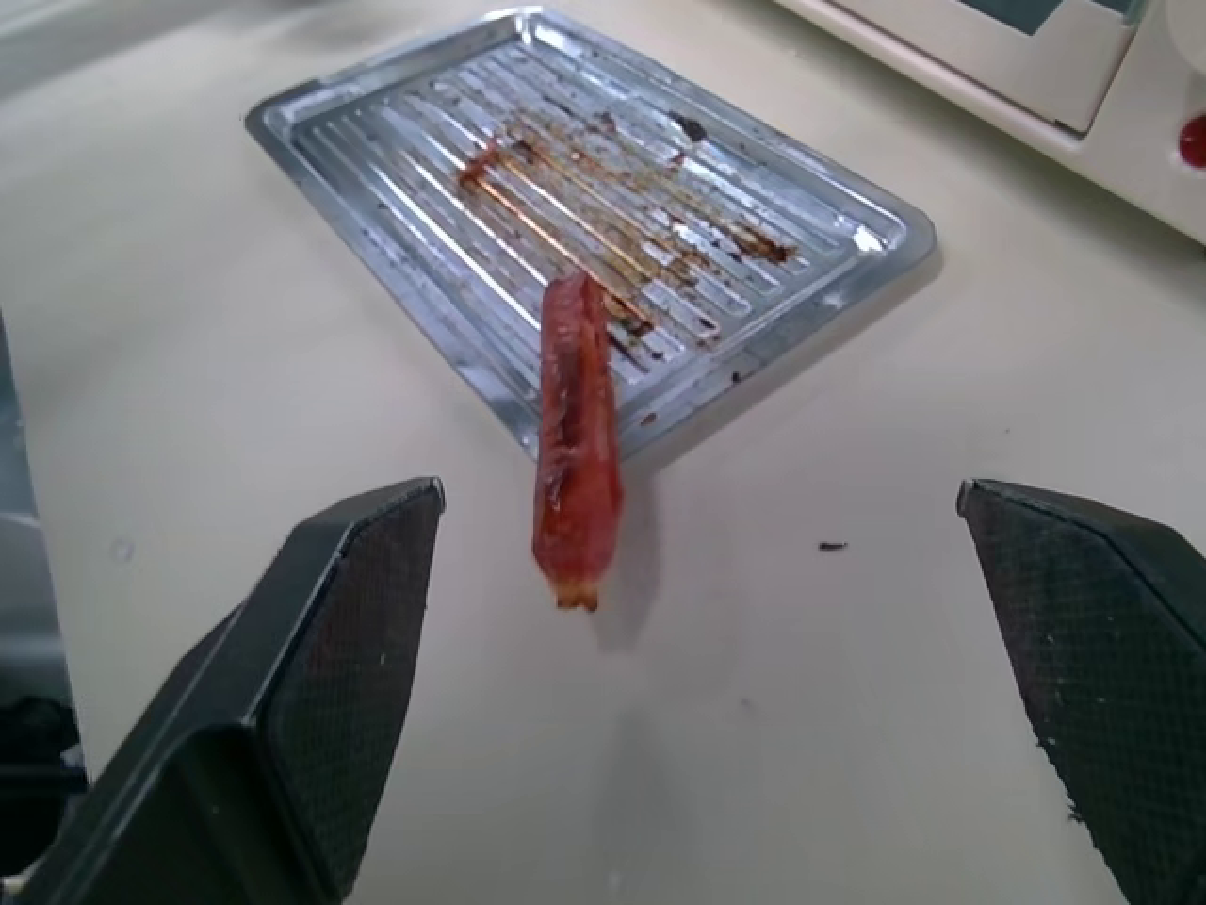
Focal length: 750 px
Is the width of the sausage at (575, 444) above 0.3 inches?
Yes.
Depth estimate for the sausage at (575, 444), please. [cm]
16
